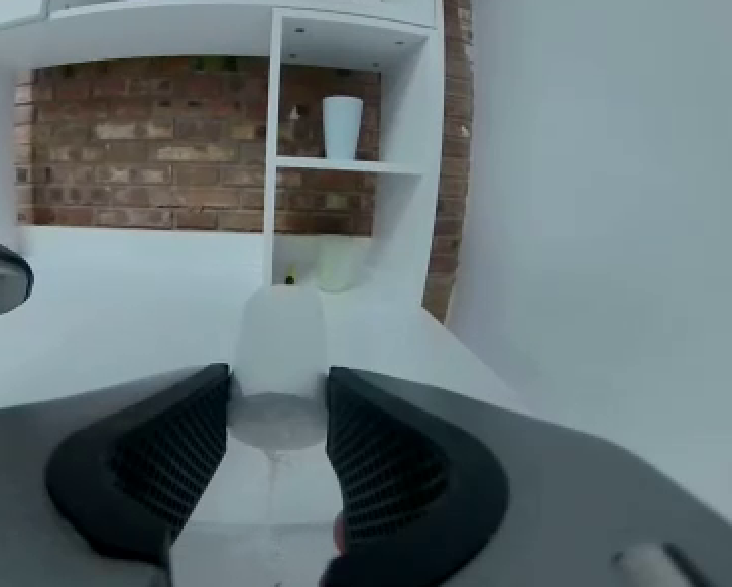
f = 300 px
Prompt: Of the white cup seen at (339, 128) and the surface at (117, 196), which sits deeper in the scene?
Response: The surface at (117, 196)

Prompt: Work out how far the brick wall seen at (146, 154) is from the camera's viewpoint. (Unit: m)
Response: 0.583 m

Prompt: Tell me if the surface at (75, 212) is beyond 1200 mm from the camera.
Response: No

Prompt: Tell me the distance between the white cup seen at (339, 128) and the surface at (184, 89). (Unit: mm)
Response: 443 mm

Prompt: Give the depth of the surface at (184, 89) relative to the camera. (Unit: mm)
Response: 553 mm

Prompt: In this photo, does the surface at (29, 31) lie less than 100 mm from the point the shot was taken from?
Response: No

